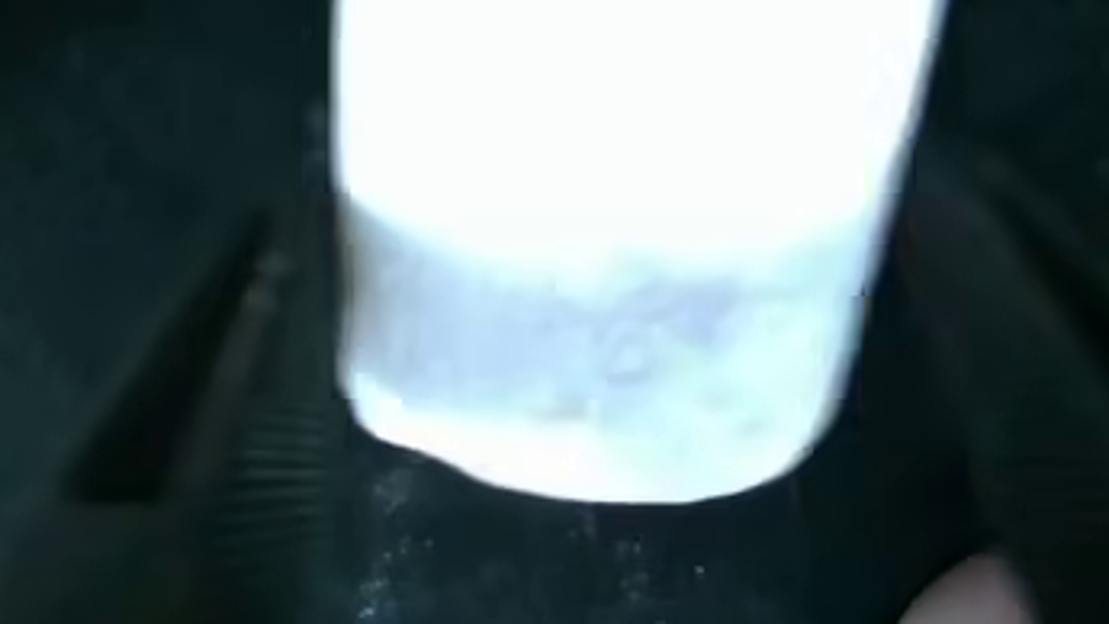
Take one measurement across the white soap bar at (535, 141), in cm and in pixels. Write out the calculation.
Real span ≈ 6.0 cm
Endpoints: (335, 126), (903, 171)
Apparent span = √((903 - 335)² + (171 - 126)²) = 570 px
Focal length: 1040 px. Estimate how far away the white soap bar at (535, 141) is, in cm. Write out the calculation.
Depth = focal length · real span / apparent span = 1040 · 6.0 / 570 = 10.9 cm
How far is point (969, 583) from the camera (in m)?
0.152
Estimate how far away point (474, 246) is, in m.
0.111
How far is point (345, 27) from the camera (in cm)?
10.7
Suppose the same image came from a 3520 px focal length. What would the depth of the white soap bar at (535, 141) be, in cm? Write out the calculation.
Depth = focal length · real span / apparent span = 3520 · 6.0 / 570 = 37.1 cm
